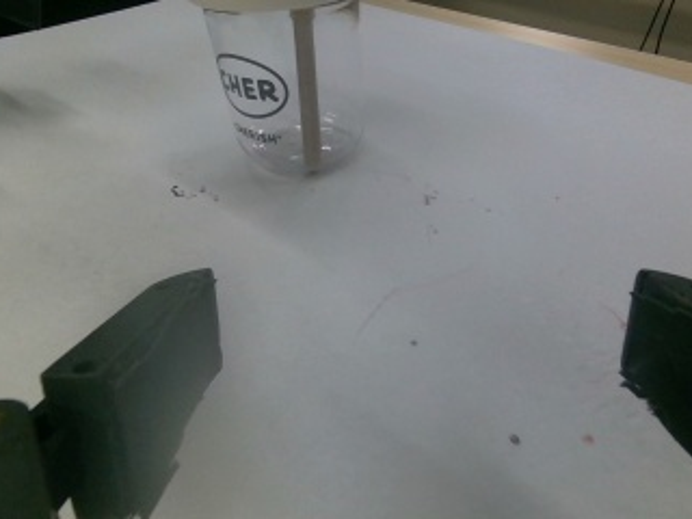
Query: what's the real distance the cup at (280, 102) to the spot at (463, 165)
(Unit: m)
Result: 0.101 meters
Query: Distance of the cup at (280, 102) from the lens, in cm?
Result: 22.3 centimeters
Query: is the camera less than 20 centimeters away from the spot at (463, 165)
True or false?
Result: false
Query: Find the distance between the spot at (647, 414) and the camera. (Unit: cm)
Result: 14.0 centimeters
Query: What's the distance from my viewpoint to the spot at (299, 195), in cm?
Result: 24.1 centimeters
